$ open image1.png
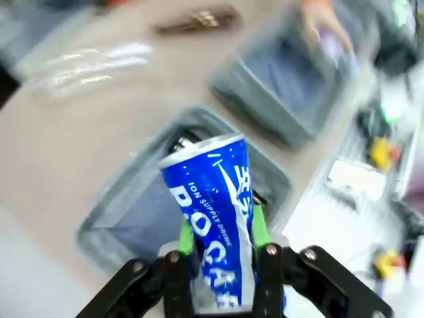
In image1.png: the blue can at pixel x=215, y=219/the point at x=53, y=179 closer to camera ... The blue can at pixel x=215, y=219.
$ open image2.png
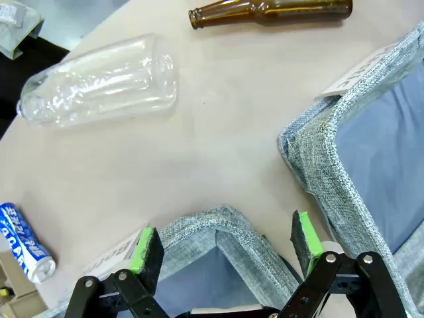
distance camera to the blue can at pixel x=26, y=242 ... 254 mm.
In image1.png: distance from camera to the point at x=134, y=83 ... 434 mm.
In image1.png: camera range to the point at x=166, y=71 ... 453 mm.
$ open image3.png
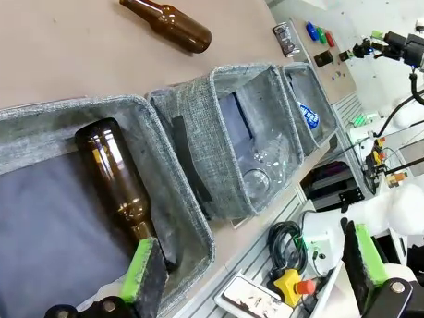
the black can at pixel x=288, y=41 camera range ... 1041 mm.
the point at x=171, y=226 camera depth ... 426 mm.
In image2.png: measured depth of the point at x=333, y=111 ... 126 mm.
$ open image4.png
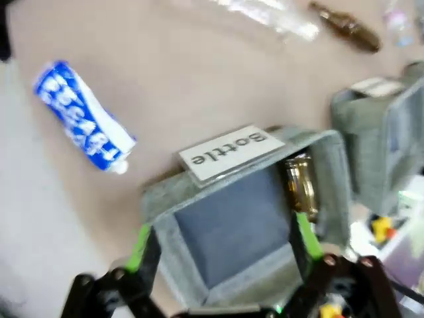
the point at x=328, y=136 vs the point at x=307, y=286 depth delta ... 237 mm.
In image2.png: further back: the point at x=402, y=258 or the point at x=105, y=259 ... The point at x=105, y=259.
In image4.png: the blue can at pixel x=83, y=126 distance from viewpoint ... 217 mm.
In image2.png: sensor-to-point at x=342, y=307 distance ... 213 mm.
